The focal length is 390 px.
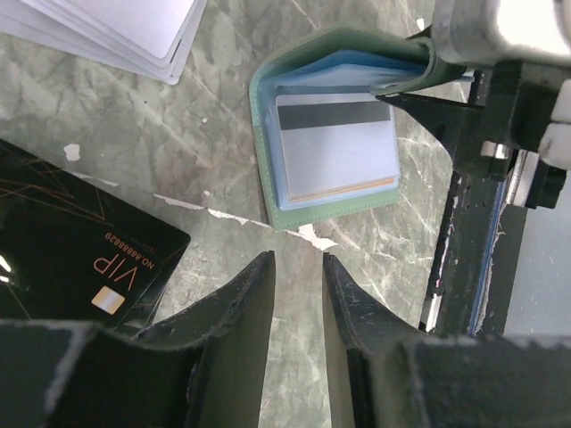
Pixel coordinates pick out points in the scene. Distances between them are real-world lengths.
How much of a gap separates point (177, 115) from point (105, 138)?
3.4 cm

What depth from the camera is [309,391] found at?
24.4 centimetres

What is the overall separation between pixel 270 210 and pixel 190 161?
5.1 cm

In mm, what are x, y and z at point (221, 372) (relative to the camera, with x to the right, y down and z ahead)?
(-11, 28, 70)

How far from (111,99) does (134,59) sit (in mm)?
20

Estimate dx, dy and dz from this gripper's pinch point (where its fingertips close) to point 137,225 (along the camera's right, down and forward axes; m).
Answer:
(-0.071, -0.013, 0.028)

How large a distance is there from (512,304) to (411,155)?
20.7 centimetres

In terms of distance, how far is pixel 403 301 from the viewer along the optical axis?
11.28 inches

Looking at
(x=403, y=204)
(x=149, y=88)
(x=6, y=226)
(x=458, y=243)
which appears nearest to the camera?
(x=6, y=226)

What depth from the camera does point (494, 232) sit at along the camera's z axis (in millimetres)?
338

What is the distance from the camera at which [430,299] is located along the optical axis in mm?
304

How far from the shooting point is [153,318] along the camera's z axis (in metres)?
0.191

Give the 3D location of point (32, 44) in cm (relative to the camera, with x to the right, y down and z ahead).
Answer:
(-10.0, -6.7, 15.9)

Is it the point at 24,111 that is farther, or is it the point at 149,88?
the point at 149,88

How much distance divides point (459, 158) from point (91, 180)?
15.1 centimetres

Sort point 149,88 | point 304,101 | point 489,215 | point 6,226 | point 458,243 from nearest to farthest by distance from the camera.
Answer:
point 6,226 → point 149,88 → point 304,101 → point 458,243 → point 489,215

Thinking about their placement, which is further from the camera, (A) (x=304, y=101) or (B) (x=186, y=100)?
(A) (x=304, y=101)

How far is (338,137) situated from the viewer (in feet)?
0.765

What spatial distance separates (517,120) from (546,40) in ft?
0.077

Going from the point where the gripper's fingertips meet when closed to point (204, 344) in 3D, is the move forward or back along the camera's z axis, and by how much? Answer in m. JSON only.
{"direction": "back", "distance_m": 0.086}

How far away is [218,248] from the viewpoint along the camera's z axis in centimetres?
20.5

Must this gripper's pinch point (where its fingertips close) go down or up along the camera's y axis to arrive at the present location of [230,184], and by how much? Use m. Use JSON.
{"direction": "up", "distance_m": 0.034}

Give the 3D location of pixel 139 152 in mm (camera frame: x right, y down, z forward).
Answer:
(-67, -28, 182)

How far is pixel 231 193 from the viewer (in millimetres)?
207

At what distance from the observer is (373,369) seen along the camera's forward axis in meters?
0.043

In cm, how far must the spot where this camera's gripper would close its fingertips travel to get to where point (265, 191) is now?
7.5
